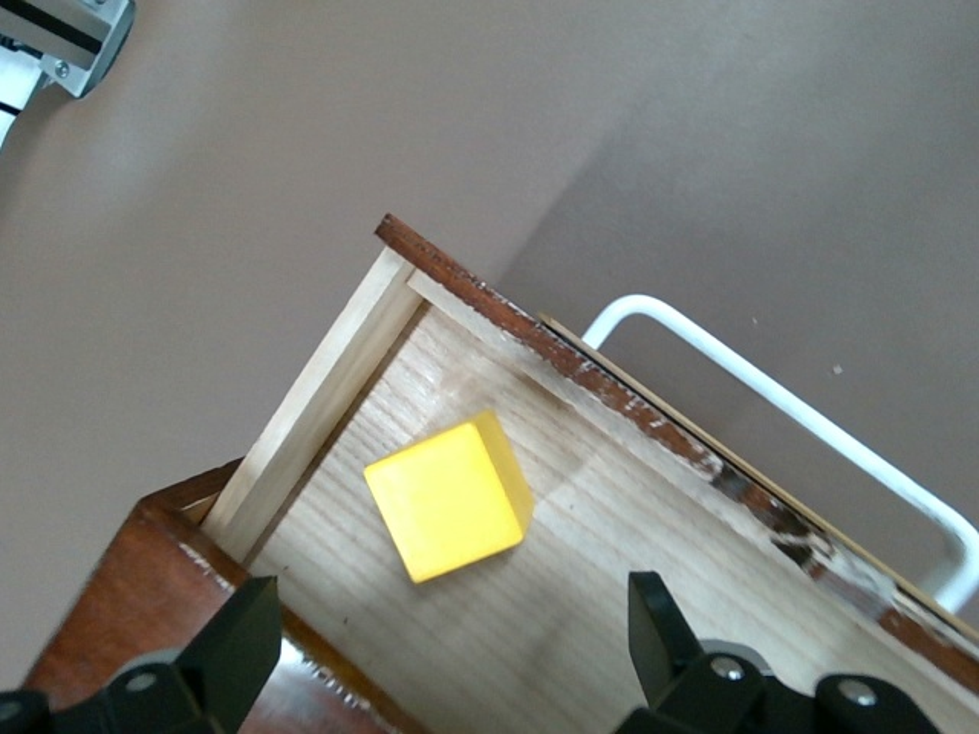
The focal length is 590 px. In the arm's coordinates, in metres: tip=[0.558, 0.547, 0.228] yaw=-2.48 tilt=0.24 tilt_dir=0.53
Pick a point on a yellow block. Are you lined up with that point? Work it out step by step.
Yellow block: pixel (453, 497)
Going straight down, the gripper lands at: (496, 521)
Offset right in the picture ≈ -0.015 m
Offset up in the picture ≈ 0.008 m
Picture right, in the arm's axes = (cos(yaw), sin(yaw)) = (cos(-2.48), sin(-2.48)) = (-0.789, -0.614)
Picture up, in the arm's axes = (-sin(yaw), cos(yaw)) = (0.614, -0.789)
Move = offset right × picture right + offset up × picture up = -0.015 × (-0.789, -0.614) + 0.008 × (0.614, -0.789) = (0.017, 0.003) m
Target = tip + move = (0.558, 0.547) + (0.017, 0.003) = (0.575, 0.550) m
Length of the move = √(0.017² + 0.003²) = 0.017 m
Lined up (within 0.02 m)? 0.017 < 0.02, so yes
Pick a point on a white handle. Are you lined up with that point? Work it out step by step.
White handle: pixel (950, 581)
Going straight down, the gripper lands at: (496, 521)
Offset right in the picture ≈ 0.230 m
Offset up in the picture ≈ -0.083 m
Picture right, in the arm's axes = (cos(yaw), sin(yaw)) = (cos(-2.48), sin(-2.48)) = (-0.789, -0.614)
Picture up, in the arm's axes = (-sin(yaw), cos(yaw)) = (0.614, -0.789)
Move = offset right × picture right + offset up × picture up = 0.230 × (-0.789, -0.614) + (-0.083) × (0.614, -0.789) = (-0.232, -0.076) m
Target = tip + move = (0.558, 0.547) + (-0.232, -0.076) = (0.326, 0.471) m
Length of the move = √((-0.232)² + (-0.076)²) = 0.244 m
Lined up (within 0.02 m)? 0.244 ≥ 0.02, so no
